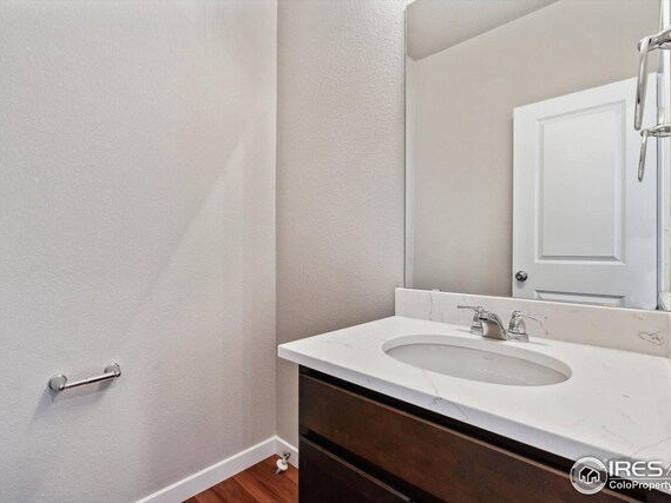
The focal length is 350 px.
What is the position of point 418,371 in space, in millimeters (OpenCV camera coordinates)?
(181, 264, 759)

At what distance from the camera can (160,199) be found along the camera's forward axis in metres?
1.36

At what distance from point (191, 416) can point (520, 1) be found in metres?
1.98

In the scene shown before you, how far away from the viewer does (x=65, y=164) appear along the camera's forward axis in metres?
1.15

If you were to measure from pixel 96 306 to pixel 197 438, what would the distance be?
71 centimetres

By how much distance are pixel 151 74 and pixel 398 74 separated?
96 cm

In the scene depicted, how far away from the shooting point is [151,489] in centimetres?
136

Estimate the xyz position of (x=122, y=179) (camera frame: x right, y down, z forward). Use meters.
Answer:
(-0.78, -0.26, 1.26)

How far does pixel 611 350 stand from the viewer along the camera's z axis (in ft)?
2.94

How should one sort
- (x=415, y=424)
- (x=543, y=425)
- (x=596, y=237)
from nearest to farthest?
(x=543, y=425) → (x=415, y=424) → (x=596, y=237)

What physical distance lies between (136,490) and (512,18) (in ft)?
7.13

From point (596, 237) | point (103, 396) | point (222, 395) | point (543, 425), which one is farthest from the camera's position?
point (222, 395)

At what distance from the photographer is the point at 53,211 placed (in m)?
1.13

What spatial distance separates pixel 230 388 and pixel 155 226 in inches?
31.3

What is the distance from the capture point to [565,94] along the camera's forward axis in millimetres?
1056

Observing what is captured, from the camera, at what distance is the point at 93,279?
1204mm

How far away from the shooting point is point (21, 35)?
1.07m

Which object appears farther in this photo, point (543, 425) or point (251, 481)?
point (251, 481)

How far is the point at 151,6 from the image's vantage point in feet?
4.36

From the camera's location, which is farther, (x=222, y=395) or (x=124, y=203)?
(x=222, y=395)

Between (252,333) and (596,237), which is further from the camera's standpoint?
(252,333)

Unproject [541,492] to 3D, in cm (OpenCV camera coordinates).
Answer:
(32, 37, 53)

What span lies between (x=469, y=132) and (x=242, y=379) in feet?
4.75
